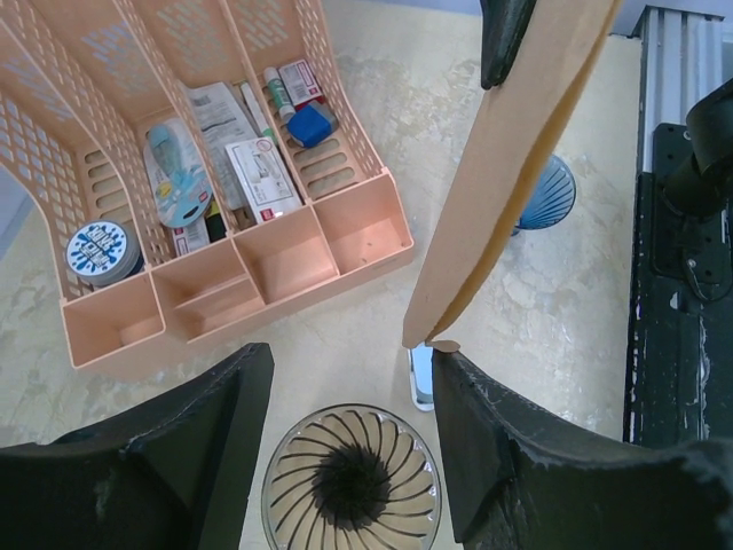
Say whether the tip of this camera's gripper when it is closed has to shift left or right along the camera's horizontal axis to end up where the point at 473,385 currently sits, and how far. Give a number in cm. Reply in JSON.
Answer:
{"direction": "right", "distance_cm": 3.1}

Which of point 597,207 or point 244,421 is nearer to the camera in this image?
point 244,421

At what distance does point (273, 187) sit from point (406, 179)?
15.8 centimetres

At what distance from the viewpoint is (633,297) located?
46.9cm

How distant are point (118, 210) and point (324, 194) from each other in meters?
0.249

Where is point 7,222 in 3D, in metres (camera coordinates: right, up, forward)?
(-0.449, 0.069, 0.542)

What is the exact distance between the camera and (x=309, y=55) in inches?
21.52

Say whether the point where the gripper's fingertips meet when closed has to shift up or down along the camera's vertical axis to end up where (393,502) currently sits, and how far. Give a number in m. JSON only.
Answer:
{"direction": "down", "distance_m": 0.134}

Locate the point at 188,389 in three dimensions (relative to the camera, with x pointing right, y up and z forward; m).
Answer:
(-0.041, -0.025, 0.099)

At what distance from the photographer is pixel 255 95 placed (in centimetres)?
53.8

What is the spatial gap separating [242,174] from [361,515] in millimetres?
348

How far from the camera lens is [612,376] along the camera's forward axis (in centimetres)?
44.1

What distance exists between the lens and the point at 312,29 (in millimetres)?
479

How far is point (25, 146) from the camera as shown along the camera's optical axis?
17.73 inches

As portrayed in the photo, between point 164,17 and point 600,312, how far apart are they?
0.556 meters

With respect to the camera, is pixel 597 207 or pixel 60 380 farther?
pixel 597 207

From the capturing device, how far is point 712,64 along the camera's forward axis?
1.872 ft

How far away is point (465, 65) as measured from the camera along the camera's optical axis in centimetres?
59.2

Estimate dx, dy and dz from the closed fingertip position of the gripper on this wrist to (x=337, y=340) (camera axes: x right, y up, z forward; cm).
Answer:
(-2.8, -4.0, 31.8)

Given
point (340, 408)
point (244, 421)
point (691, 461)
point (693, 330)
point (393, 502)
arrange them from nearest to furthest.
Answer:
point (691, 461), point (244, 421), point (340, 408), point (393, 502), point (693, 330)

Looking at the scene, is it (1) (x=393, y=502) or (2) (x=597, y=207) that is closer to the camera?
(1) (x=393, y=502)

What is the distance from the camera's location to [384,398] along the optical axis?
1.454ft

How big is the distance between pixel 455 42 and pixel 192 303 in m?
0.486

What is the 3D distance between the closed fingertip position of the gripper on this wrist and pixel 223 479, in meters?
0.058

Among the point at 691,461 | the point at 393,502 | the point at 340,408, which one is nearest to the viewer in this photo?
the point at 691,461

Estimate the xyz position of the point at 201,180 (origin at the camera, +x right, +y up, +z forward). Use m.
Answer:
(-0.192, 0.110, 0.498)

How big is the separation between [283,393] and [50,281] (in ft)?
1.002
